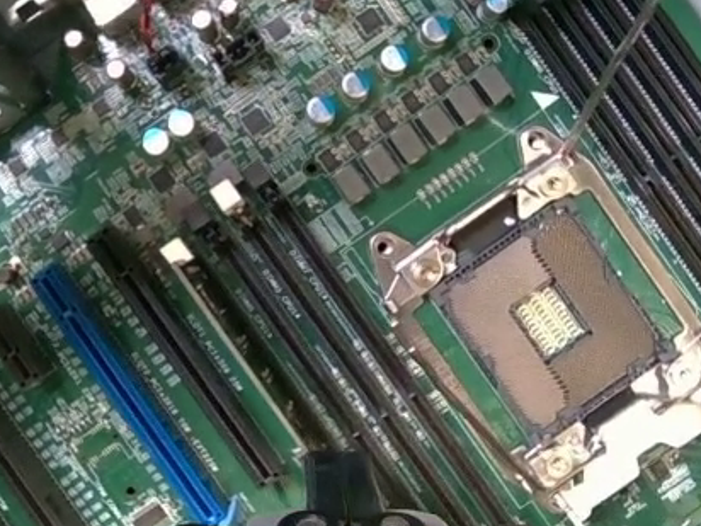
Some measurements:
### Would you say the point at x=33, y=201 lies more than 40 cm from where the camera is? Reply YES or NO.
NO

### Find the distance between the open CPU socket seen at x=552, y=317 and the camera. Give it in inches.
8.3 in

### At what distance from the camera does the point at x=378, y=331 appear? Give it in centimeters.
20.3 cm

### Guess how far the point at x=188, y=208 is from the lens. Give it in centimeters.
18.2 cm

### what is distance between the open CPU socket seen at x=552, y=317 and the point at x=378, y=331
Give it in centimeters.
5.4 cm

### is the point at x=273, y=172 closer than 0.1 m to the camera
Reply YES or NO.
NO

